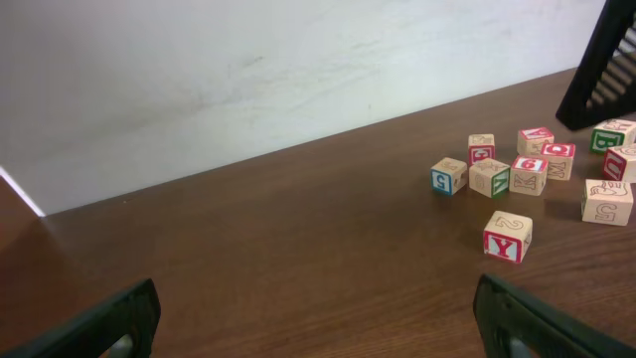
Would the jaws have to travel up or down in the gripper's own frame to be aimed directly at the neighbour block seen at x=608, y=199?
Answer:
down
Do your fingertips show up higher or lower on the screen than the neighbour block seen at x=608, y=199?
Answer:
lower
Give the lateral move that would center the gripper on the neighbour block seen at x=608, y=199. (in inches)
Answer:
10.0 inches right
